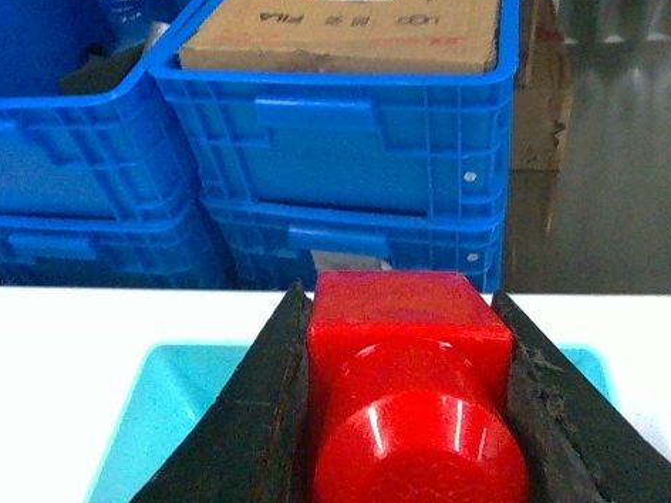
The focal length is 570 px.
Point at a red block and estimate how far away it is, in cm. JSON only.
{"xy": [408, 347], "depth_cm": 8.3}
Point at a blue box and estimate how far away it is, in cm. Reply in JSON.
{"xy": [44, 253], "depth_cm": 62.8}
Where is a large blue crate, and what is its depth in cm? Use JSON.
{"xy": [401, 144], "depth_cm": 49.6}
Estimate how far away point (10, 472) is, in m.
0.47
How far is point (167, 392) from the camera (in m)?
0.42
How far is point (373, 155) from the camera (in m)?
0.51
